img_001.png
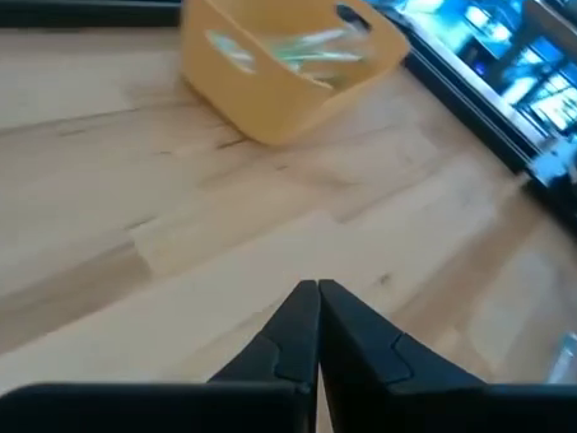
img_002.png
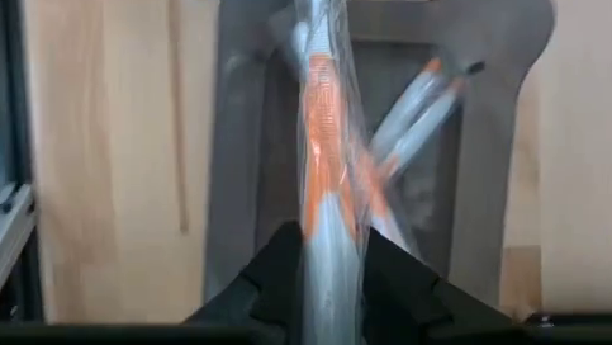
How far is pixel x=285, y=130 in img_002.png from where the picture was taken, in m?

0.251

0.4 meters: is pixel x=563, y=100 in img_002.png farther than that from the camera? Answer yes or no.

no

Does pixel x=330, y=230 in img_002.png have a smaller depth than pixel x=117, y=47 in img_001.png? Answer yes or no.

yes

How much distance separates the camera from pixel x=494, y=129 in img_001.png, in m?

0.543

